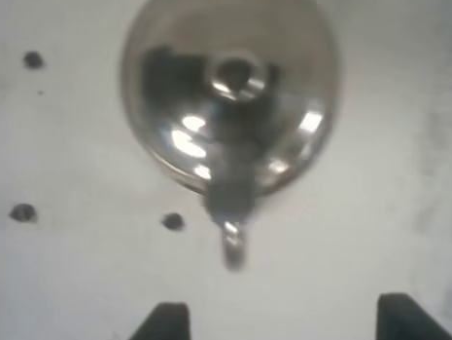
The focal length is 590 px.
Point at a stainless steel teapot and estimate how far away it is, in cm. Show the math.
Position in the image: (226, 109)
Endpoints: (129, 34), (312, 159)
Span in the image = √((312 − 129)² + (159 − 34)²) = 222 px
True span ≈ 10.7 cm
Distance = focal length × true span / span in the image = 590 × 10.7 / 222 = 28.4 cm
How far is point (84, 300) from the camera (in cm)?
29.2
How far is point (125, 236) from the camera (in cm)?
29.1
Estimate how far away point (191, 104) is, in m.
0.274
